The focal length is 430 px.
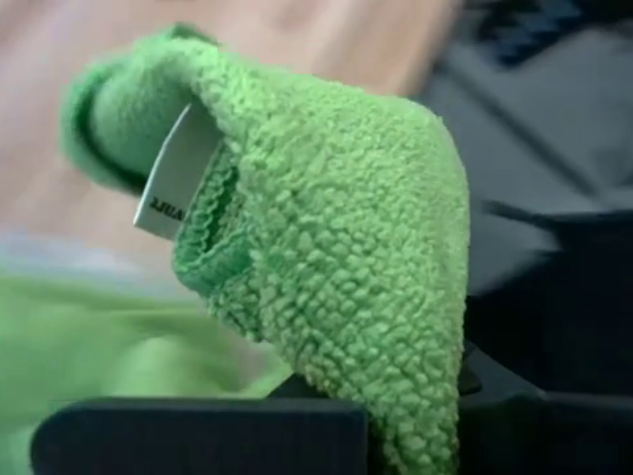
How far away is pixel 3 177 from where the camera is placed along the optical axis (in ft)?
1.127

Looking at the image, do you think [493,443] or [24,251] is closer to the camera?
[493,443]

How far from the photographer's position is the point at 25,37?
0.358 metres

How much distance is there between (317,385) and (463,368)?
0.023m

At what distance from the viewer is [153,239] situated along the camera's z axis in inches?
15.01

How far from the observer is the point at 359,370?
63mm

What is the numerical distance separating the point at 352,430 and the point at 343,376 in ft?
0.093

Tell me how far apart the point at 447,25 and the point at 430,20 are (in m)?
0.029

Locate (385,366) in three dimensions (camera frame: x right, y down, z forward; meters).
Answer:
(0.010, 0.019, 0.061)

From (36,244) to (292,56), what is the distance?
293 mm

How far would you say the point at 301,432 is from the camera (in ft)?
0.114

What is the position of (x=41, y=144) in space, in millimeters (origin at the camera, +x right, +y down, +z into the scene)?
(-219, -74, 355)

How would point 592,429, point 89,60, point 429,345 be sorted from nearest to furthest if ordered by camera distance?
1. point 592,429
2. point 429,345
3. point 89,60

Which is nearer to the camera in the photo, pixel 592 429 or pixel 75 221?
pixel 592 429

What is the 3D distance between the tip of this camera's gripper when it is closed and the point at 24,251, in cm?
33.8

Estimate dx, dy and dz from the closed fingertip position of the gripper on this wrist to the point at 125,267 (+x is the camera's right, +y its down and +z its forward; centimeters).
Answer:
(-17.7, 0.5, 26.2)

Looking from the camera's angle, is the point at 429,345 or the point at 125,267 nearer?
the point at 429,345

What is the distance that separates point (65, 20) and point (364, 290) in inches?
16.50

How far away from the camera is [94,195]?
1.200 ft

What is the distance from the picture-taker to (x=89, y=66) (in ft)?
1.227

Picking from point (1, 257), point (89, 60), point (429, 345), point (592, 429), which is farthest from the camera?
point (89, 60)

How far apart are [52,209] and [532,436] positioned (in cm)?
39.3

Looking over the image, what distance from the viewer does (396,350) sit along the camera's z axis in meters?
0.062

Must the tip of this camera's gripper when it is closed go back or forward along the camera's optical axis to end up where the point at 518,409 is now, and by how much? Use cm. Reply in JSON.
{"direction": "back", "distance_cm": 6.7}

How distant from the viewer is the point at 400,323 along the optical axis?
64 millimetres

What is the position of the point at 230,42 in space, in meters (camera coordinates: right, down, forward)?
(-0.084, -0.190, 0.425)
